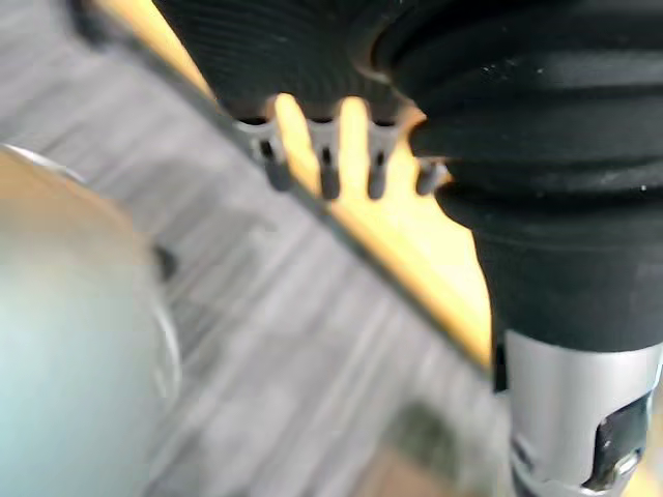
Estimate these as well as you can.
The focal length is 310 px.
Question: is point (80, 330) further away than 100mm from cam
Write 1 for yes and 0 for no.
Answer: 1

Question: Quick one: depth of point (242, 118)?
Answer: 121mm

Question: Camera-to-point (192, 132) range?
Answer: 567mm

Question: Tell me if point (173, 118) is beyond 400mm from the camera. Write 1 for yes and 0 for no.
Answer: 1

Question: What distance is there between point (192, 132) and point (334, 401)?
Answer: 564mm

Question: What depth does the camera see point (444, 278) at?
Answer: 531mm

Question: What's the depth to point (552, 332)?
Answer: 70mm

